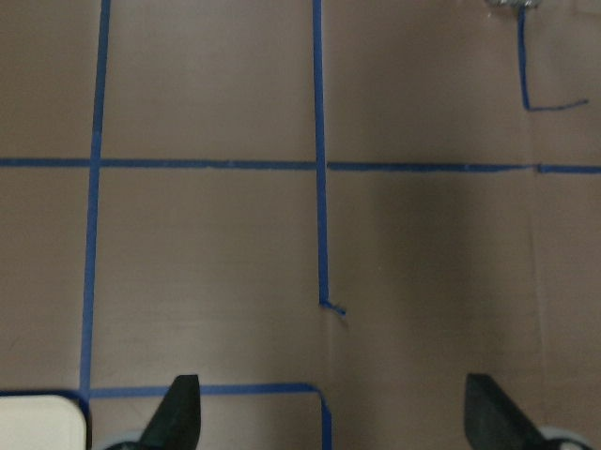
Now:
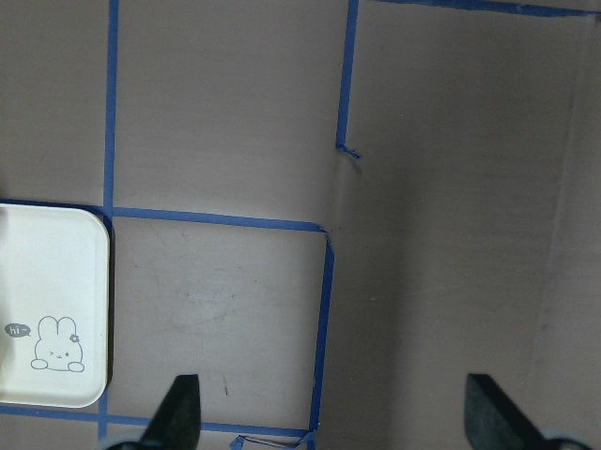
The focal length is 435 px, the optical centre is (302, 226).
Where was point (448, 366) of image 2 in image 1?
out of view
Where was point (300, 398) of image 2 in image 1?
out of view
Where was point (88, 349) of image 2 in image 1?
out of view
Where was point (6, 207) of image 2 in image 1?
out of view
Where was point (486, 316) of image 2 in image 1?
hidden
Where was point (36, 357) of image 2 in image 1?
out of view
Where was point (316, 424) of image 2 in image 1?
out of view
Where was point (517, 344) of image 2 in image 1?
hidden
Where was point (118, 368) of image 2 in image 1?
out of view
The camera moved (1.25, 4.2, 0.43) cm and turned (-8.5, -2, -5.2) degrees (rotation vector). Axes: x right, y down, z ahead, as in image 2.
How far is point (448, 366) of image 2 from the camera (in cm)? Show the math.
Same point in image 1: out of view, so can't triangulate
Estimated depth ≈ 48.7 cm
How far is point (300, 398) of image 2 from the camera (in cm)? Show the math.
Same point in image 1: out of view, so can't triangulate
Estimated depth ≈ 49.1 cm
